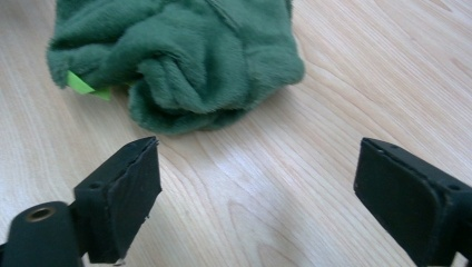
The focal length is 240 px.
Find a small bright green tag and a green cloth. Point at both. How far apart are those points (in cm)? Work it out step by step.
Small bright green tag: pixel (76, 83), depth: about 13.5 cm
Green cloth: pixel (204, 53), depth: about 12.8 cm
Difference in the image plane: about 7.4 cm
Depth difference = 13.5 - 12.8 = 0.7 cm
Distance = sqrt(difference in the image plane^2 + depth difference^2) = sqrt(7.4^2 + 0.7^2) = 7.4 cm
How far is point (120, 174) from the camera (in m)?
0.07
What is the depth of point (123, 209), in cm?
6.8
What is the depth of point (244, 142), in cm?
16.1
